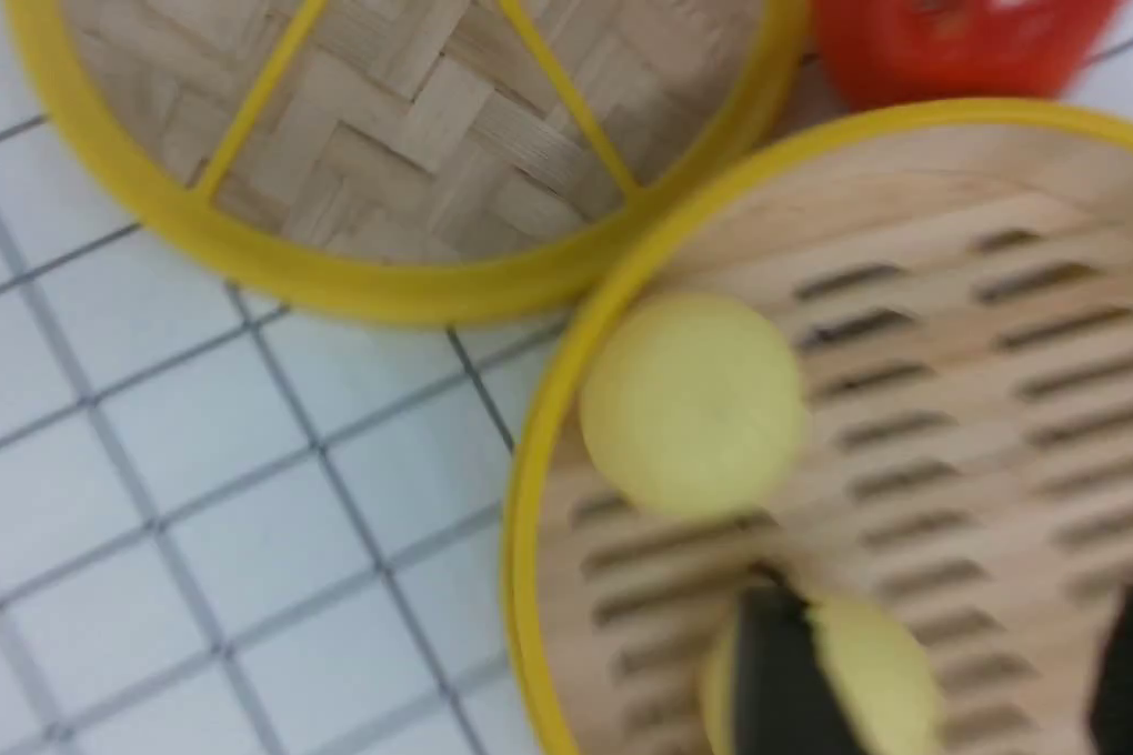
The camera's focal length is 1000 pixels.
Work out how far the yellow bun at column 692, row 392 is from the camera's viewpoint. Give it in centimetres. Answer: About 23.7 centimetres.
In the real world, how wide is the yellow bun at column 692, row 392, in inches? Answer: About 2.2 inches.
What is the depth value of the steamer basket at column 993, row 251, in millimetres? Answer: The steamer basket at column 993, row 251 sits about 283 millimetres away.
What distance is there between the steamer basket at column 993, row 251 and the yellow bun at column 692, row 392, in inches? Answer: It's about 4.3 inches.
